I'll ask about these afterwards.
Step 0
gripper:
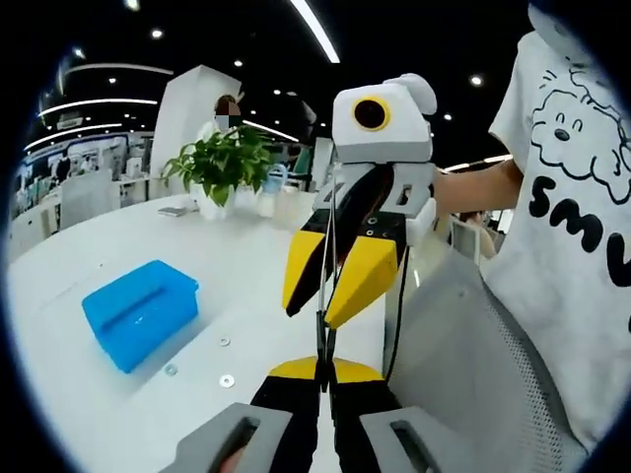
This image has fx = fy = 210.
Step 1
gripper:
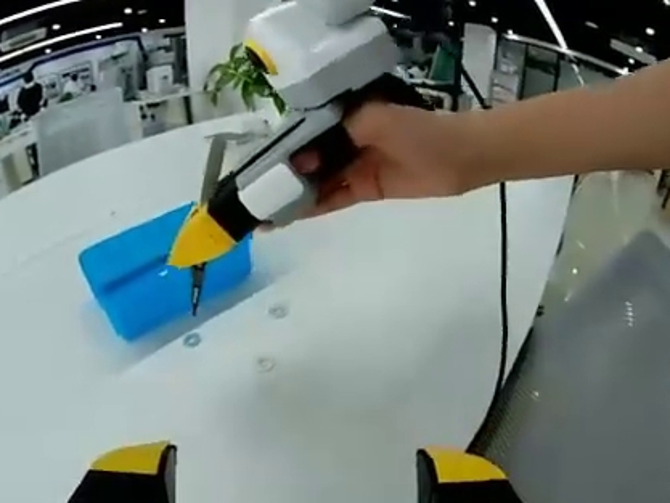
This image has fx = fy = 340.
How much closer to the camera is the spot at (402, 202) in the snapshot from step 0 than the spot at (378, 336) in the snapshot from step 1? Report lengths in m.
0.174 meters.
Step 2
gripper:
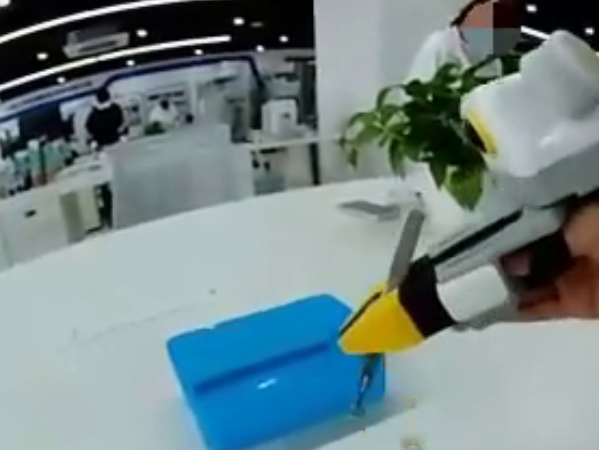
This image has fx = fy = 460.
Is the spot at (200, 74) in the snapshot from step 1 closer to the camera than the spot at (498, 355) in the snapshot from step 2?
No.
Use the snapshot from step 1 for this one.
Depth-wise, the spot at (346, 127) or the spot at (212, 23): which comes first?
The spot at (346, 127).
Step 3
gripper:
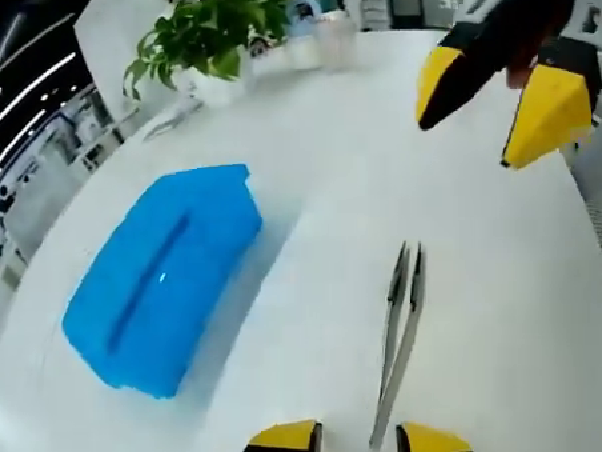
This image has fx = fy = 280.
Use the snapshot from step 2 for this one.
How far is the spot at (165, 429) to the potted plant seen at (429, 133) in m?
0.597 meters.
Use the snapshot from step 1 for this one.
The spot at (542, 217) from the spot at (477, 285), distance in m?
0.315 meters.
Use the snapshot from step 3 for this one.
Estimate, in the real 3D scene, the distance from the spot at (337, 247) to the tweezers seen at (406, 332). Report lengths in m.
0.078 meters.
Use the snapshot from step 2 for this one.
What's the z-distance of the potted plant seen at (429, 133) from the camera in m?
0.730 meters.
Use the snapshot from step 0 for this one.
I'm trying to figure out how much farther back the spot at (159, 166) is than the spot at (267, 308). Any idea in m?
1.940 meters.
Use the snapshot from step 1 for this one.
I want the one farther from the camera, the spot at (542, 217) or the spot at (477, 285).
The spot at (542, 217).
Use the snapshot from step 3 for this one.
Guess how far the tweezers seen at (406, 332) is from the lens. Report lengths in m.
0.134 meters.
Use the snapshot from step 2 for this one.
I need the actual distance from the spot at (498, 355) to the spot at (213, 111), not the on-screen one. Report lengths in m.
3.338 meters.
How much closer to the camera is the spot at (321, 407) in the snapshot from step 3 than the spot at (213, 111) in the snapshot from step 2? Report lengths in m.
3.341 meters.
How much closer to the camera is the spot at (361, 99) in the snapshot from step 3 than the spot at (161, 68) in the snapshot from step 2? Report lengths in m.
4.652 meters.
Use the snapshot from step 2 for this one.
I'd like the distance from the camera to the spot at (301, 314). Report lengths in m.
0.444 meters.
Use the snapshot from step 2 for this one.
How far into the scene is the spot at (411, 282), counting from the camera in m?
0.223 meters.
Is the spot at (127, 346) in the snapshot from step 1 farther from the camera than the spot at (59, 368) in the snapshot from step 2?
No.
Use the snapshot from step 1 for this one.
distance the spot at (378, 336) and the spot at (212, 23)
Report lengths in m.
3.524 meters.
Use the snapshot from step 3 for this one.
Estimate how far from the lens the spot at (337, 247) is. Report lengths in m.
0.192 meters.
